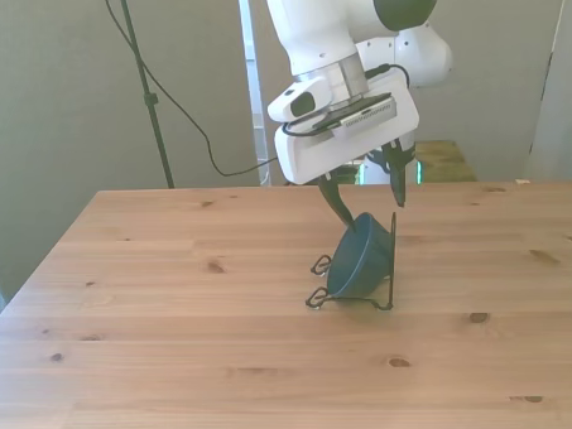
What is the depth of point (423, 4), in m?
0.594
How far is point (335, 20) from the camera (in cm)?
58.0
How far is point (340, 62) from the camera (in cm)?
59.2
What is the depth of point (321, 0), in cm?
56.7
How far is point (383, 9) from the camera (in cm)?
59.8
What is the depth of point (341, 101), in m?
0.607
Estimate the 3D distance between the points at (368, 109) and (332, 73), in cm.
8.0
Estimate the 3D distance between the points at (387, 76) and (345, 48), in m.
0.091
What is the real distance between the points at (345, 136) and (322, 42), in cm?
12.1
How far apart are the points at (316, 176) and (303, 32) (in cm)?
17.6
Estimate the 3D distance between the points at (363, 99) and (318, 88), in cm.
7.3
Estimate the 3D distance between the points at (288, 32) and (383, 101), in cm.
15.5
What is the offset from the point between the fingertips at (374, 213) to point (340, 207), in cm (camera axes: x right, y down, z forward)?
-5.0, -0.8, -3.5
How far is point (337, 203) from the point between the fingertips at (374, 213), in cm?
6.7
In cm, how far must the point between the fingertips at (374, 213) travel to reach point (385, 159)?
7.8
